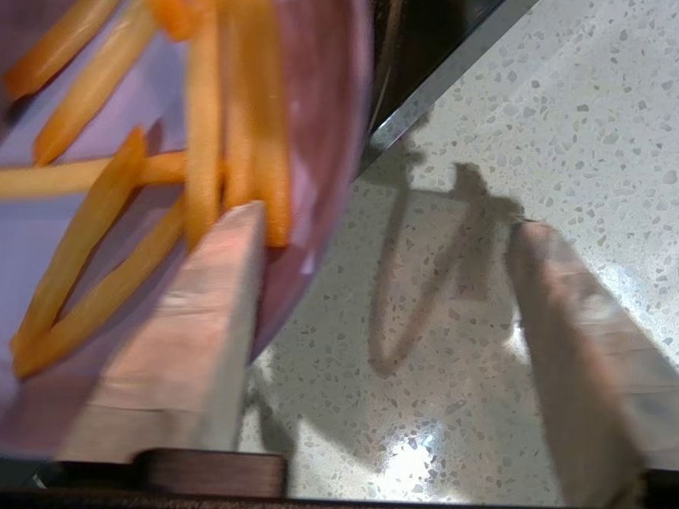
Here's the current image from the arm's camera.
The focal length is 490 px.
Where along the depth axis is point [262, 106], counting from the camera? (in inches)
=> 5.1
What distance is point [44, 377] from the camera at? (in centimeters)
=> 14.2
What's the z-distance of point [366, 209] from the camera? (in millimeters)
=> 193
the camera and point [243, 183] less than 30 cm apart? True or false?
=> True
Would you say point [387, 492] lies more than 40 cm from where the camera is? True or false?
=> False
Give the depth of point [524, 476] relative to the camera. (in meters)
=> 0.186
